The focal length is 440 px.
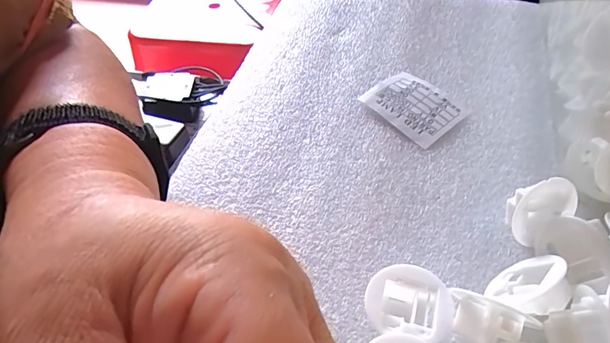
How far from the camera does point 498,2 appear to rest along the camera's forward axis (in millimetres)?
328

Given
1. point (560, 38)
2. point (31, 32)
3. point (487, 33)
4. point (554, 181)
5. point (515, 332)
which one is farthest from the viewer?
point (487, 33)

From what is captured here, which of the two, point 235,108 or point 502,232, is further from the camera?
point 235,108

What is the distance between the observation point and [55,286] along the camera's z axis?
9.5 cm

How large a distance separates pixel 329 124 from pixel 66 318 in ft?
0.602

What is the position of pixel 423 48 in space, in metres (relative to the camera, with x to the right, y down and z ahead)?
(0.081, -0.084, 0.297)

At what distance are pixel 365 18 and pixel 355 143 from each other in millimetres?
126

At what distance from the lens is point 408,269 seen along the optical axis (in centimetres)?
17.9

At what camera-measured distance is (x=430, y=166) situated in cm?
23.2

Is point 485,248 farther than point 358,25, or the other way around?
point 358,25

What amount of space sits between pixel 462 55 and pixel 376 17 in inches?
2.83

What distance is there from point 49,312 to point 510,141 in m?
0.224

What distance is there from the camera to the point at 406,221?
0.211m

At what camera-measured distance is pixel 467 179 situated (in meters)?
0.224

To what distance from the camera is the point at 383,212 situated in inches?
8.45

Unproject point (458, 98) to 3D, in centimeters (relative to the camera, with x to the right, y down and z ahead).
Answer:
(9.1, -4.3, 25.9)

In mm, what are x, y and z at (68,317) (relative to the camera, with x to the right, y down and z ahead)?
(-46, 29, 90)

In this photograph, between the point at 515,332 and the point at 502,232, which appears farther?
the point at 502,232

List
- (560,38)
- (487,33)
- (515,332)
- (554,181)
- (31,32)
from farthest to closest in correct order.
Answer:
(487,33) → (560,38) → (31,32) → (554,181) → (515,332)

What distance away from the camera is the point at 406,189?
223 mm

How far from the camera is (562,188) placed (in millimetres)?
187

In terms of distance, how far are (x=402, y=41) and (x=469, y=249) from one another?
0.161 metres

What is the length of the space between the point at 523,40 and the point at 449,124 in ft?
0.346
